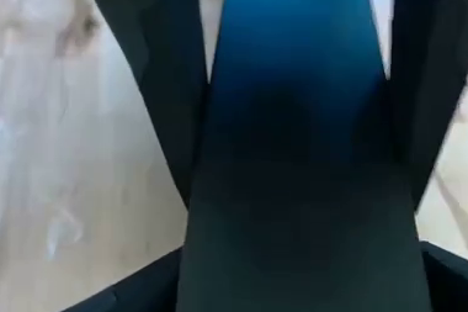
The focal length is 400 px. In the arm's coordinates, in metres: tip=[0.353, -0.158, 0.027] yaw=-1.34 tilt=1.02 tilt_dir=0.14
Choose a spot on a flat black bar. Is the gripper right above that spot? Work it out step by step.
Flat black bar: at (302, 212)
Spot straight below the gripper: (311, 261)
Error right in the picture ≈ -0.008 m
Error up in the picture ≈ -0.005 m, after correcting for the viewing angle (in raw pixels, the point is above the landing spot)
Picture right, in the arm's axes = (cos(yaw), sin(yaw)) = (cos(-1.34), sin(-1.34)) = (0.229, -0.973)
Picture up, in the arm's axes = (-sin(yaw), cos(yaw)) = (0.973, 0.229)
Move = error right * picture right + error up * picture up = -0.008 * (0.229, -0.973) + (-0.005) * (0.973, 0.229) = (-0.007, 0.007) m
Target = tip + move = (0.353, -0.158) + (-0.007, 0.007) = (0.346, -0.151) m
Length of the move = sqrt((-0.007)^2 + 0.007^2) = 0.010 m
Lined up (within 0.02 m)? 0.010 < 0.02, so yes
